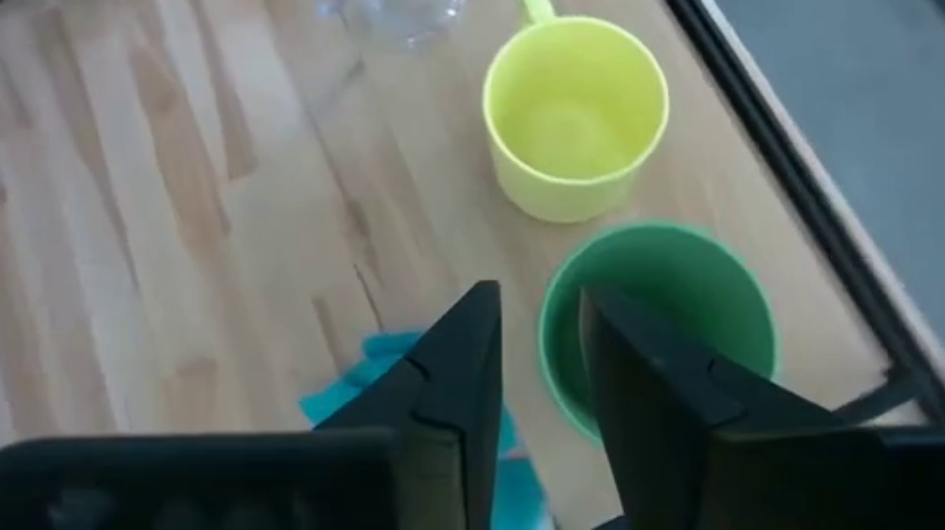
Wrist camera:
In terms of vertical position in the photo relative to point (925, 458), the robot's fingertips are further up.
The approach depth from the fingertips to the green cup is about 11.6 cm.
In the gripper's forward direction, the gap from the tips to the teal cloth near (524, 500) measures 22.1 cm.
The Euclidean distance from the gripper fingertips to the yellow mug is 22.4 cm.
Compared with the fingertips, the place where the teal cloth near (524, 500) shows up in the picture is lower.
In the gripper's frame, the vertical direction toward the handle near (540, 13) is up.
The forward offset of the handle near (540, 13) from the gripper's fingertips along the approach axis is 21.2 cm.
